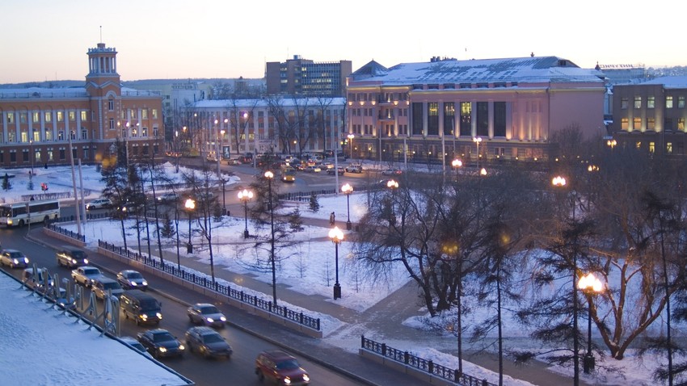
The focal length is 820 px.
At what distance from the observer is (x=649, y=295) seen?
27609mm

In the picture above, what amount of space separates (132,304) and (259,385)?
9053 mm

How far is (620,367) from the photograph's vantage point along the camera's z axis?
90.4ft

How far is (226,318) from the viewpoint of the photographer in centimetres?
3262

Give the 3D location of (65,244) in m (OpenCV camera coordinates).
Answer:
(-17.17, 3.17, 50.84)

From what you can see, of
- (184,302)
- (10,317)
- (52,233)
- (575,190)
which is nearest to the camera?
(10,317)

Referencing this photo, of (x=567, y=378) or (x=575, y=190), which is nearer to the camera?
(x=567, y=378)

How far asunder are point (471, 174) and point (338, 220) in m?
13.1

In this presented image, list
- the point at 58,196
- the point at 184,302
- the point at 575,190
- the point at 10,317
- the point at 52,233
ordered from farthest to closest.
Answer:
the point at 58,196, the point at 52,233, the point at 575,190, the point at 184,302, the point at 10,317

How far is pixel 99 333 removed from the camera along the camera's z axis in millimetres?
22047

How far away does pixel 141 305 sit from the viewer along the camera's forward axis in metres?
31.0

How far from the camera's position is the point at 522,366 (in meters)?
27.2

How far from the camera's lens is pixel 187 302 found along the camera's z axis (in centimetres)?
3538

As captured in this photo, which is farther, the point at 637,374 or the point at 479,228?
the point at 479,228

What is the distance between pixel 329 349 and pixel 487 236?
6.89 metres

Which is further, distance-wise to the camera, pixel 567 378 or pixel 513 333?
pixel 513 333

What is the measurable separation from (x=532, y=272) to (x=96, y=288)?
1844cm

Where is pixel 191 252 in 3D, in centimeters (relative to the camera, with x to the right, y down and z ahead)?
(-876, 341, 4725)

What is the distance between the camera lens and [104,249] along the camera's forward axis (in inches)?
1863

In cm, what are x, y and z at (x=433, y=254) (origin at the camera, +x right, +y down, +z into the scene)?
(364, 250, 3319)

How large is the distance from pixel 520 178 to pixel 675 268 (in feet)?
58.6

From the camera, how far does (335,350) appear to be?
2888 cm

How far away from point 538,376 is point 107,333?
13554 mm
